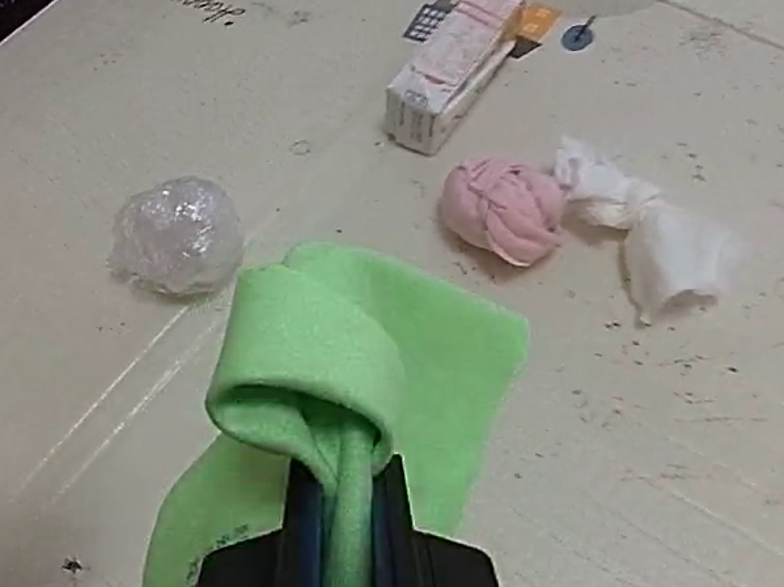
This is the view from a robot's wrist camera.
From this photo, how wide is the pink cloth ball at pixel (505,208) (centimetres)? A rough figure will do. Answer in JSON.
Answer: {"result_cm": 7}
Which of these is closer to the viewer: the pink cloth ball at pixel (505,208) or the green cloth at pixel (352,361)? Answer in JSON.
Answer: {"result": "green cloth"}
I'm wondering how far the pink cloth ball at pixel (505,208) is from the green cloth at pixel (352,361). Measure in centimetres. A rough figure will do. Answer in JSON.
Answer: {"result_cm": 32}
